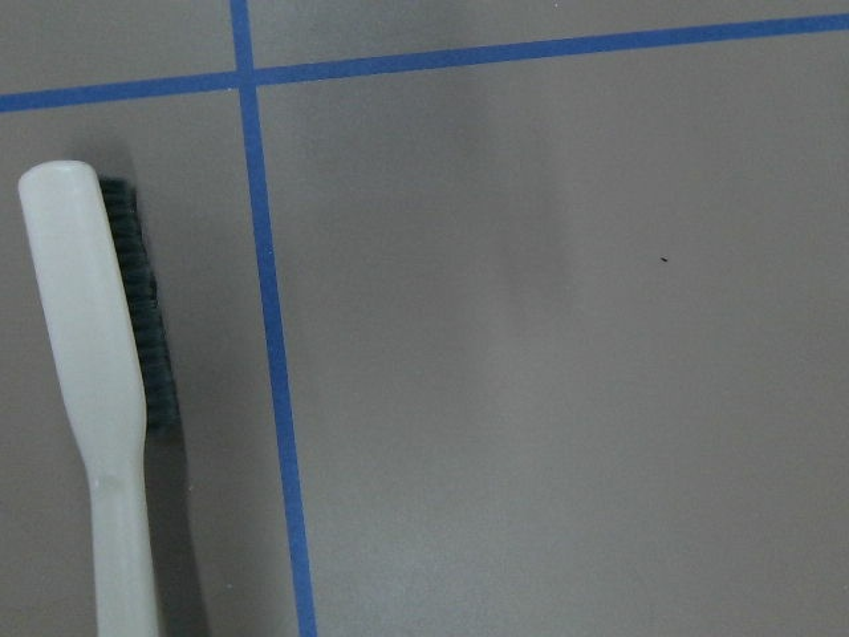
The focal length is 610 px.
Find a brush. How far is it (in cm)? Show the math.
Pixel: (84, 231)
Edges: (65, 406), (172, 386)
Apparent size = sqrt((172 - 65)^2 + (406 - 386)^2) = 109 px
Actual size: about 5.8 cm
Depth = focal length * actual size / apparent size = 610 * 5.8 / 109 = 32.5 cm
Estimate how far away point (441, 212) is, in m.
0.361
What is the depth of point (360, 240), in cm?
35.8
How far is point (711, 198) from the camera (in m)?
0.369
